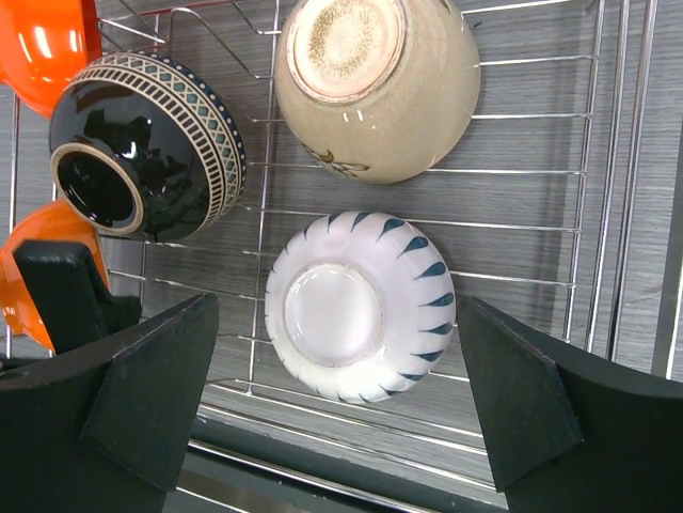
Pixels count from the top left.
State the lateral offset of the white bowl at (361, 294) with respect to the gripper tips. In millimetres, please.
Right: 12 millimetres.
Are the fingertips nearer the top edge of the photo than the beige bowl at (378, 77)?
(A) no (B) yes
(A) no
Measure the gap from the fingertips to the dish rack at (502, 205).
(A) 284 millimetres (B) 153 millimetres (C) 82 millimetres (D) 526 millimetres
(B) 153 millimetres
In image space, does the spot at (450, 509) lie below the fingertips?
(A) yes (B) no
(A) yes
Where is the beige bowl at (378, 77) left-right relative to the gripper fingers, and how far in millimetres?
Right: 18 millimetres.
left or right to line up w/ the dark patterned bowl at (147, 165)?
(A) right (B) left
(B) left
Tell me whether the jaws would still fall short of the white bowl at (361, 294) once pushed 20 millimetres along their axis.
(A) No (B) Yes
(B) Yes
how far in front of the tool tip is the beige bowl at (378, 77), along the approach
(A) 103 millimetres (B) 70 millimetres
(A) 103 millimetres
